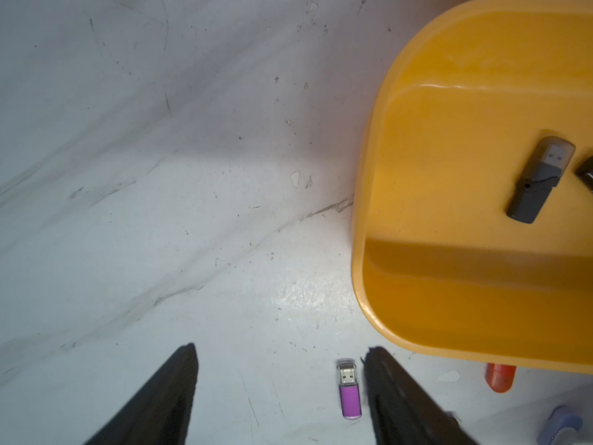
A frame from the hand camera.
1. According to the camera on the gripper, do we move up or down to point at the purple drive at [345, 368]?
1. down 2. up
1.
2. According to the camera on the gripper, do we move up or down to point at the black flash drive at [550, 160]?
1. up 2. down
1.
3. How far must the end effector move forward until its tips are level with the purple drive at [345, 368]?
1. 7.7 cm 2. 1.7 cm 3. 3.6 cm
1.
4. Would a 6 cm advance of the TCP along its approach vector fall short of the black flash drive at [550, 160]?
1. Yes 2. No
1.
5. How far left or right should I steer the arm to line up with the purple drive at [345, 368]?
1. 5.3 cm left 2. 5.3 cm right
2.
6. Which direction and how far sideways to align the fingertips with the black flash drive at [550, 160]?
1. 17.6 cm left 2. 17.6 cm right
2.
